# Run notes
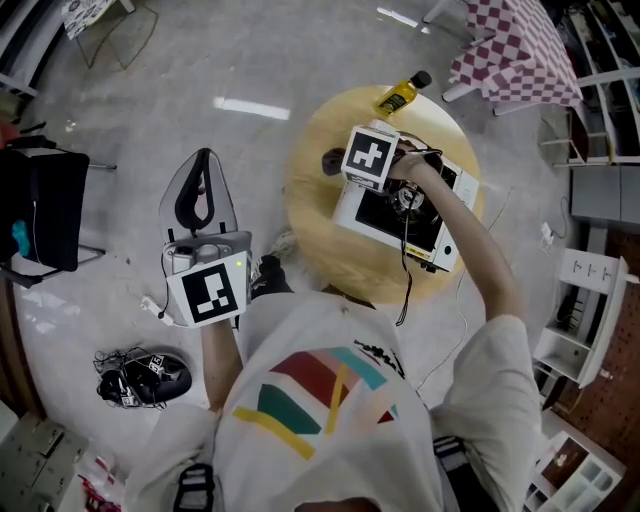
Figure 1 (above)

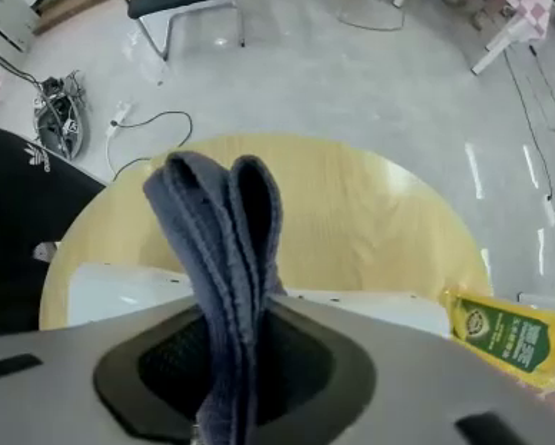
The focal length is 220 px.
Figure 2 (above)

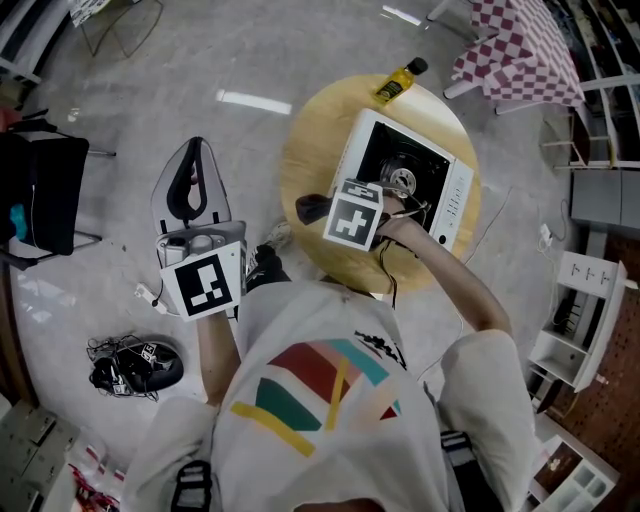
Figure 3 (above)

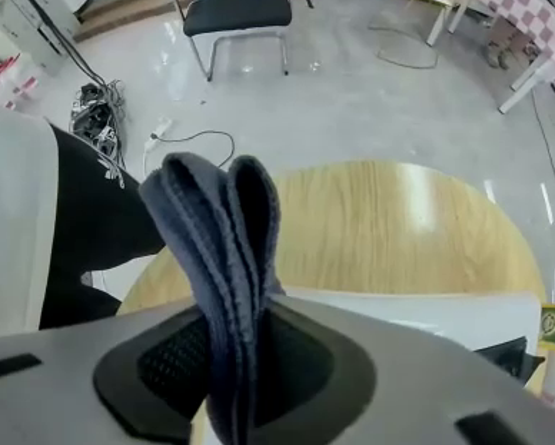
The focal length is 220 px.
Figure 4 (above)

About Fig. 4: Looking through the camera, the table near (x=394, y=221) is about 8.6 inches away.
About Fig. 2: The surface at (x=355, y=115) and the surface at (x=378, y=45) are 22.5 inches apart.
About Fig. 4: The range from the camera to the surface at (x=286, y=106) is 41.4 inches.
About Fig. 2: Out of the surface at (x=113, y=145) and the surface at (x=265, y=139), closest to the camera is the surface at (x=265, y=139).
